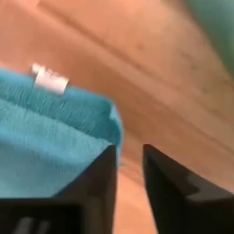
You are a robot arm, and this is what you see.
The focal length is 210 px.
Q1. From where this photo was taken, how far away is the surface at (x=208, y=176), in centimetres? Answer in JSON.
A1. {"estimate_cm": 17}

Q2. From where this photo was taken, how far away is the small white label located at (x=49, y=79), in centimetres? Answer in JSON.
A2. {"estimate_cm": 14}

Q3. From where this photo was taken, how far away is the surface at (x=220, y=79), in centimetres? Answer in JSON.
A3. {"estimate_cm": 16}

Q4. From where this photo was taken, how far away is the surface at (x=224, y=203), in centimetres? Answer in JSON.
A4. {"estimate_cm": 4}

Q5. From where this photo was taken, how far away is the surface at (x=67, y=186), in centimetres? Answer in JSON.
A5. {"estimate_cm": 6}

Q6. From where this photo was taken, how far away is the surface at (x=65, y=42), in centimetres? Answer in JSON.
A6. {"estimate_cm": 14}

